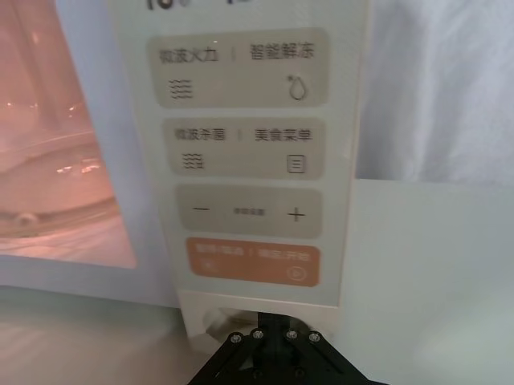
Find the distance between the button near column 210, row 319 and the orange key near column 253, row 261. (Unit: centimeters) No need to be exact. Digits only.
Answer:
5
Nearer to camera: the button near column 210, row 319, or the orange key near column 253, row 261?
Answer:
orange key
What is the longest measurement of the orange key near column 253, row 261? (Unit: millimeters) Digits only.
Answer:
58
